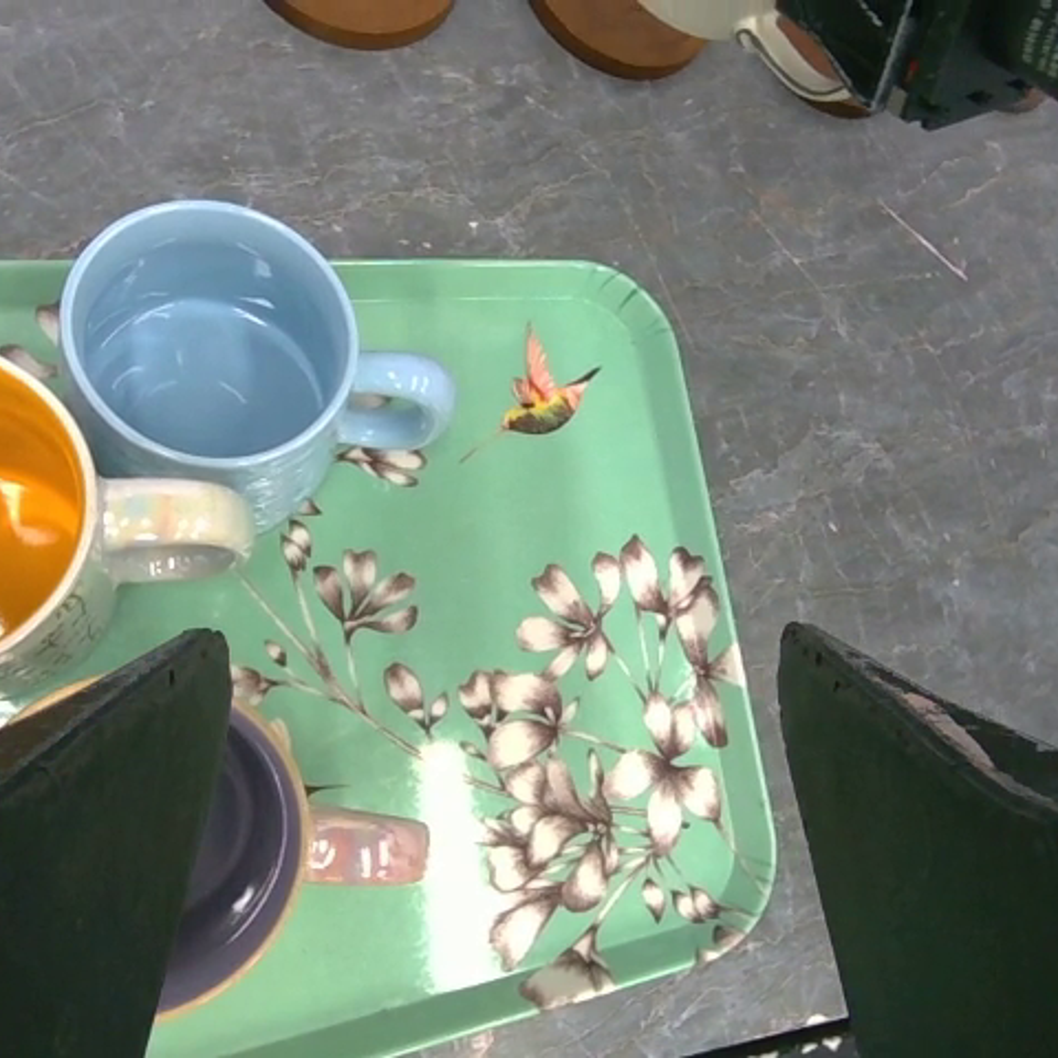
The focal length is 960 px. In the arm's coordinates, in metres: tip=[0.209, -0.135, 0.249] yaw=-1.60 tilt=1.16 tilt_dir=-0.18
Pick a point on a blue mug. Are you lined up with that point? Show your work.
Blue mug: pixel (203, 353)
Going straight down, the gripper lands at: (300, 726)
Gap right in the picture ≈ -0.046 m
Gap up in the picture ≈ 0.144 m
Picture right, in the arm's axes = (cos(yaw), sin(yaw)) = (cos(-1.60), sin(-1.60)) = (-0.029, -1.000)
Picture up, in the arm's axes = (-sin(yaw), cos(yaw)) = (1.000, -0.029)
Move = gap right · picture right + gap up · picture up = -0.046 · (-0.029, -1.000) + 0.144 · (1.000, -0.029) = (0.145, 0.042) m
Goal = tip + move = (0.209, -0.135) + (0.145, 0.042) = (0.354, -0.093) m
Distance to move = √(0.145² + 0.042²) = 0.151 m
Lined up (within 0.02 m)? 0.151 ≥ 0.02, so no
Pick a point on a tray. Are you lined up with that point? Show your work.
Tray: pixel (664, 486)
Going straight down, the gripper lands at: (300, 726)
Gap right in the picture ≈ 0.161 m
Gap up in the picture ≈ 0.111 m
Picture right, in the arm's axes = (cos(yaw), sin(yaw)) = (cos(-1.60), sin(-1.60)) = (-0.029, -1.000)
Picture up, in the arm's axes = (-sin(yaw), cos(yaw)) = (1.000, -0.029)
Move = gap right · picture right + gap up · picture up = 0.161 · (-0.029, -1.000) + 0.111 · (1.000, -0.029) = (0.106, -0.164) m
Goal = tip + move = (0.209, -0.135) + (0.106, -0.164) = (0.315, -0.299) m
Distance to move = √(0.106² + (-0.164)²) = 0.195 m
Lined up (within 0.02 m)? 0.195 ≥ 0.02, so no
